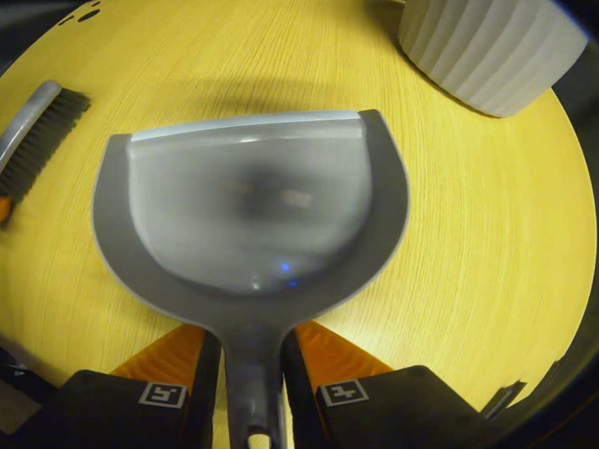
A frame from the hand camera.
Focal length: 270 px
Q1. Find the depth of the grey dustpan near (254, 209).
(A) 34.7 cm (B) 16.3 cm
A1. B

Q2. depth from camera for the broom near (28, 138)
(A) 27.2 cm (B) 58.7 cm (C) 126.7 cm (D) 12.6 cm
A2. D

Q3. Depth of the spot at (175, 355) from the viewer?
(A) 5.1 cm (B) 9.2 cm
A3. B

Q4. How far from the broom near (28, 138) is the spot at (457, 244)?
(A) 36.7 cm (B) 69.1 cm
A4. A

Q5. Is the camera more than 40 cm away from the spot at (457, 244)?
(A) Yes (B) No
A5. B

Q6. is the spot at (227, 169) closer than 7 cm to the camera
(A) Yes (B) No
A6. B

